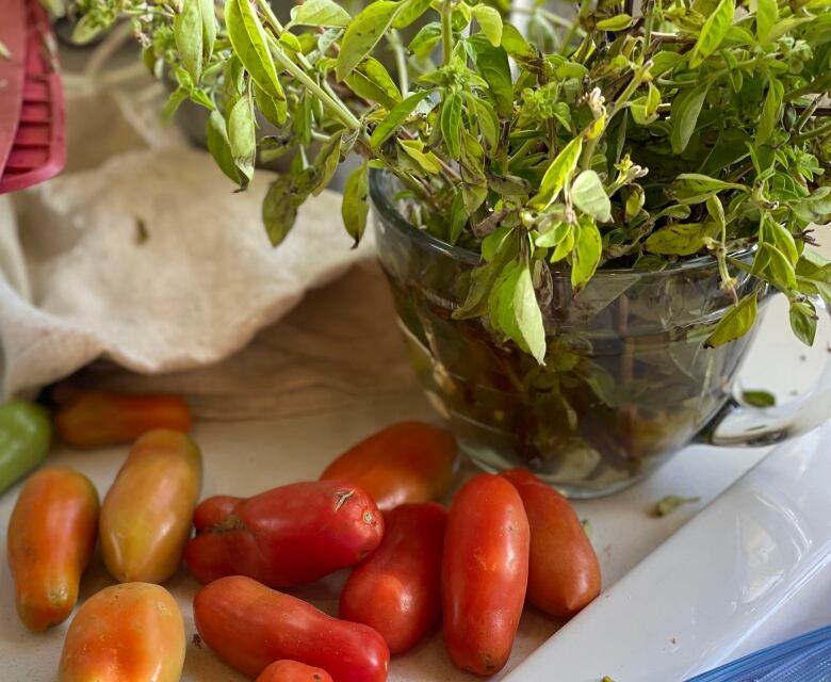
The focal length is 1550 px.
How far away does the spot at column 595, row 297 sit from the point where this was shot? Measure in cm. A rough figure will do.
54 centimeters

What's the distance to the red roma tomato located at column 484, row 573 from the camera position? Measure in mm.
548 millimeters

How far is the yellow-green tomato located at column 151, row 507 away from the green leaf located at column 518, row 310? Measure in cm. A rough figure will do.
20 centimeters

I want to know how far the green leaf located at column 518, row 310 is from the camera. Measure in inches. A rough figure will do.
19 inches

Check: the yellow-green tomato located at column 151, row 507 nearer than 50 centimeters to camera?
no

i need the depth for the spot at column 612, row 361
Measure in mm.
571 millimeters

